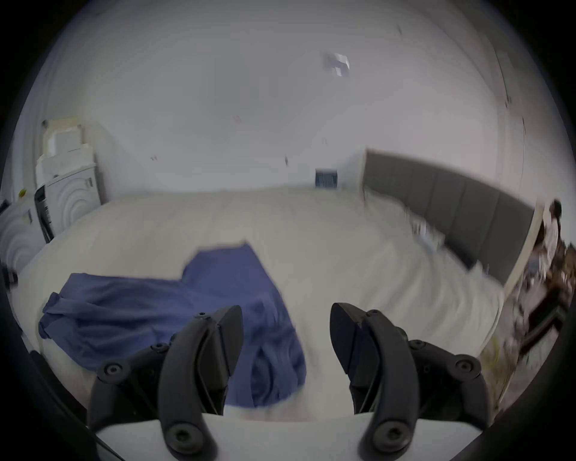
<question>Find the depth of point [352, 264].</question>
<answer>Maybe 47.1 cm.</answer>
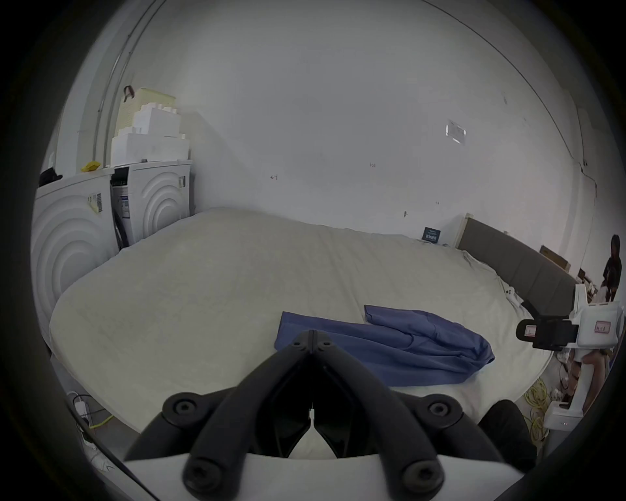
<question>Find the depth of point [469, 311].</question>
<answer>Maybe 52.0 cm.</answer>
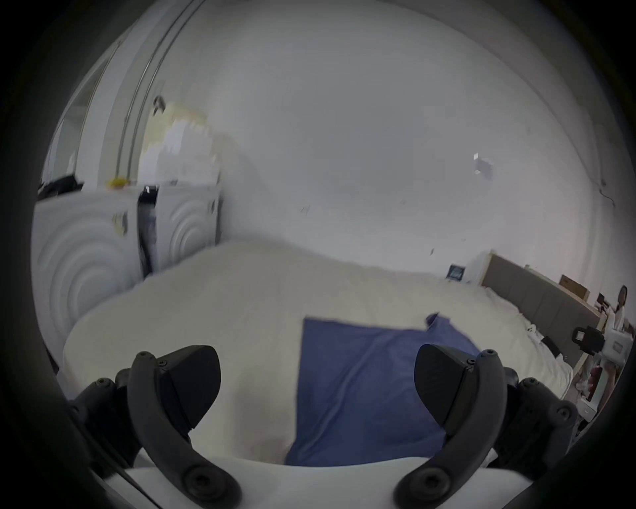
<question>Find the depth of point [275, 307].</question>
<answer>Maybe 58.8 cm.</answer>
